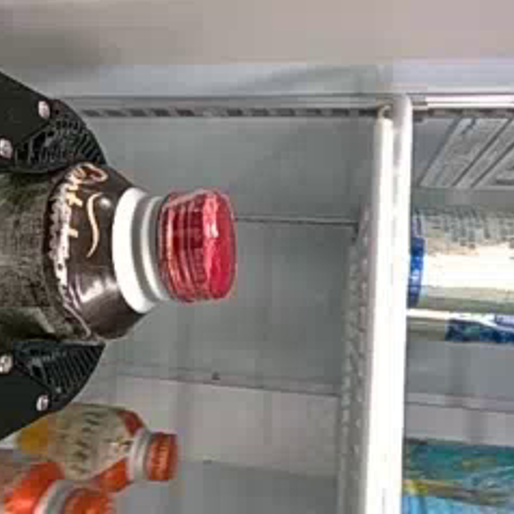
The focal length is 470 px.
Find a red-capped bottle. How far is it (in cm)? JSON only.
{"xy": [9, 255], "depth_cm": 13.0}
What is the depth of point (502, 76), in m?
0.207
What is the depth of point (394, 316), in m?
0.182
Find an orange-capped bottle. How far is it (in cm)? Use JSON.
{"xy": [91, 437], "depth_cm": 37.4}
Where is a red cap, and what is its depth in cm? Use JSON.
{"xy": [197, 238], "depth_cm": 12.7}
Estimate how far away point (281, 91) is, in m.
0.236
